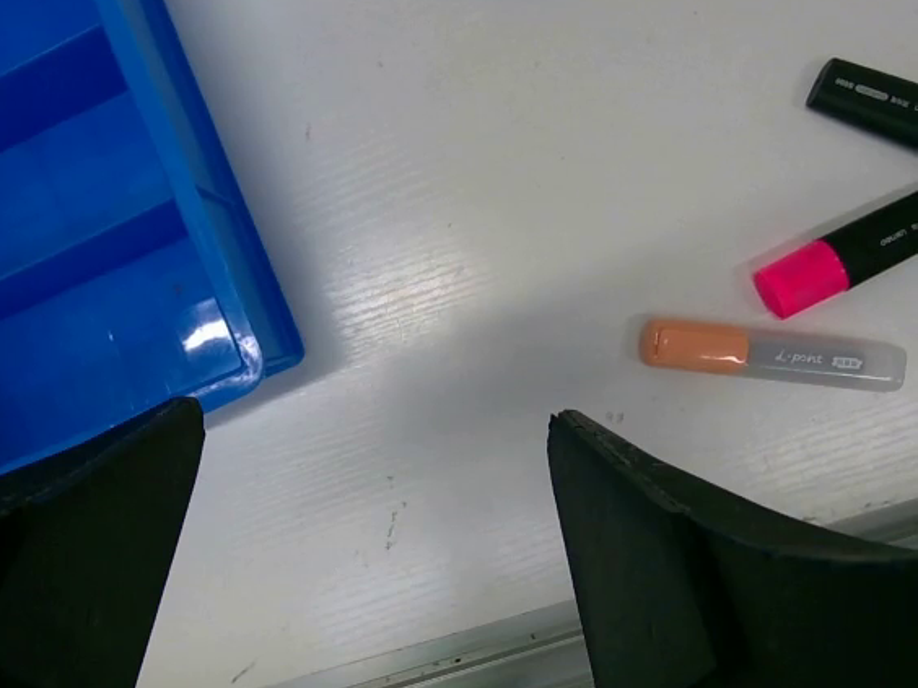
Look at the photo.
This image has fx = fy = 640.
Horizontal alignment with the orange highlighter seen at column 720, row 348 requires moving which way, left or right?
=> Right.
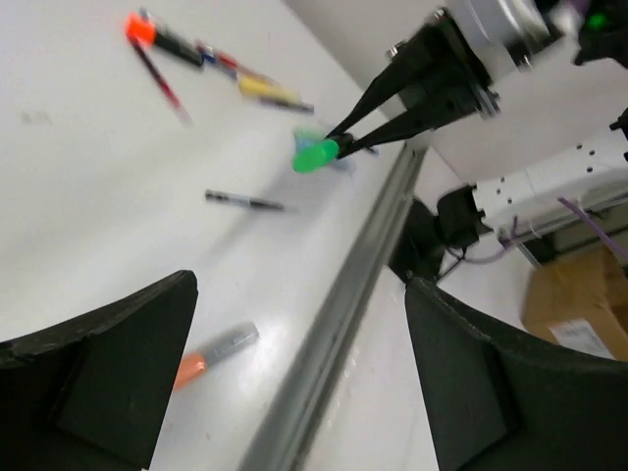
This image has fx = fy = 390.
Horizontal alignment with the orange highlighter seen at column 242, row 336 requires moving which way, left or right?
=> Left.
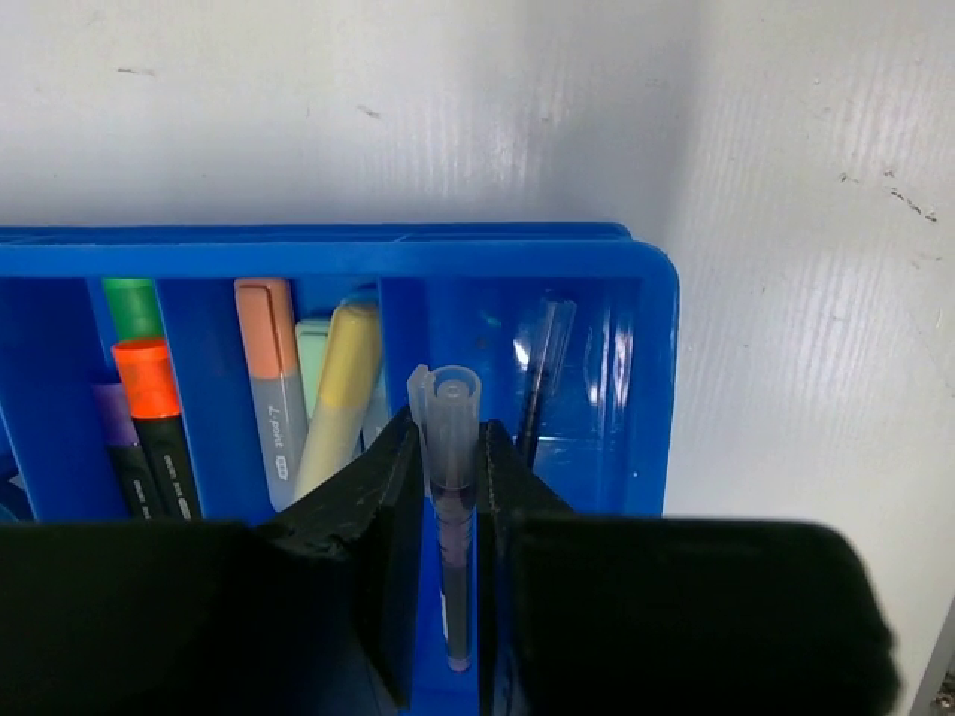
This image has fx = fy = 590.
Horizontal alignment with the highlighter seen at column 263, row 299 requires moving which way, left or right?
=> Left.
